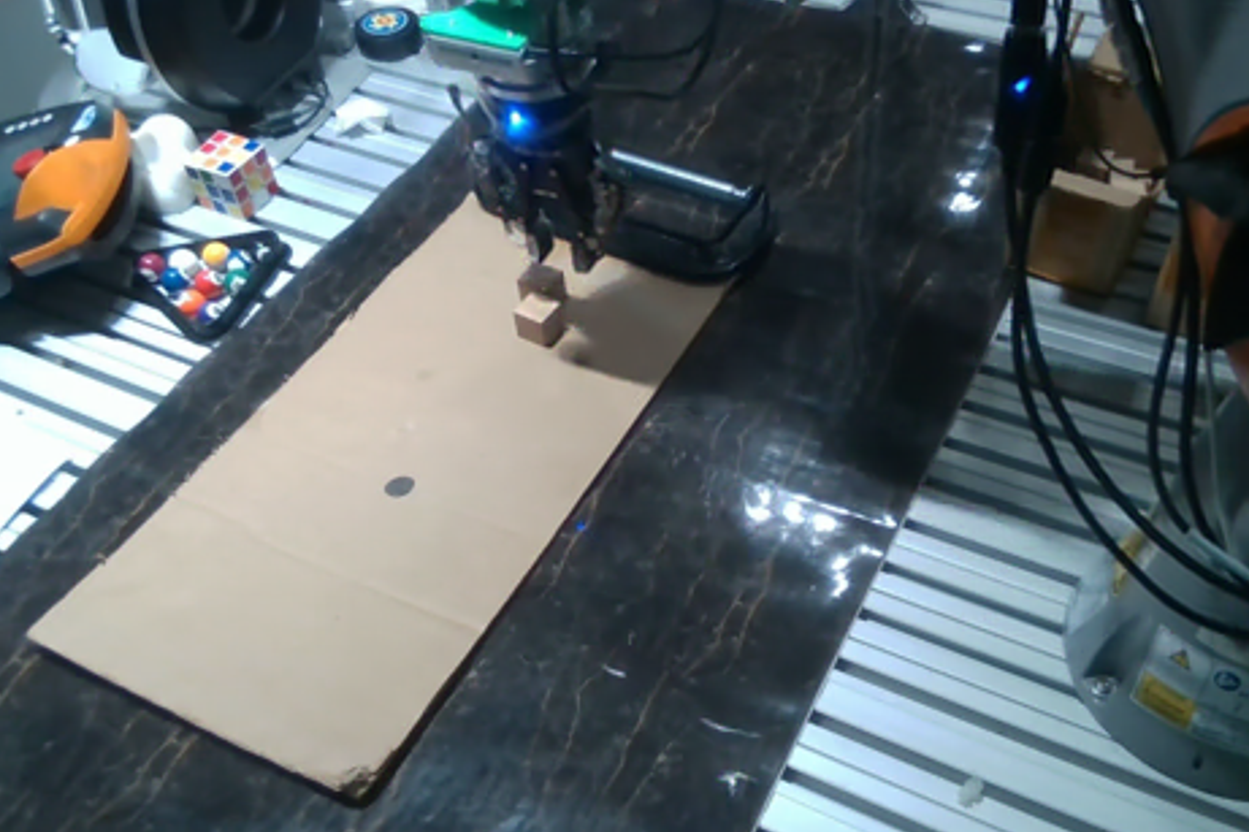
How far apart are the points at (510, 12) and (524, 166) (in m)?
0.136
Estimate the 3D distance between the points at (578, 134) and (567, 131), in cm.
1.1
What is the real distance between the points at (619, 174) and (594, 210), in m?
0.059
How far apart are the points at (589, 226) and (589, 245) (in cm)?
2.2
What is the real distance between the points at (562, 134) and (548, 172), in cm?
4.4
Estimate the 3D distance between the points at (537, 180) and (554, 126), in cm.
7.4
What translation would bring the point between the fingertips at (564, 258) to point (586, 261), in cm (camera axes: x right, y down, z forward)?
2.0, 0.6, -2.4
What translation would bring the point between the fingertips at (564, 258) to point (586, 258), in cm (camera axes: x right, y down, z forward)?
2.0, 0.4, -2.5
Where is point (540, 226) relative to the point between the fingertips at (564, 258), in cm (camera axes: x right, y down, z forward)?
-1.9, -2.5, -1.2
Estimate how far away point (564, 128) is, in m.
0.904
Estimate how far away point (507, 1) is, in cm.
81.9
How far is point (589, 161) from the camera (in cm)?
93.4
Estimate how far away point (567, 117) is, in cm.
89.9
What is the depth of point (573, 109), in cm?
89.9
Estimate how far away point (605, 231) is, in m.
0.972
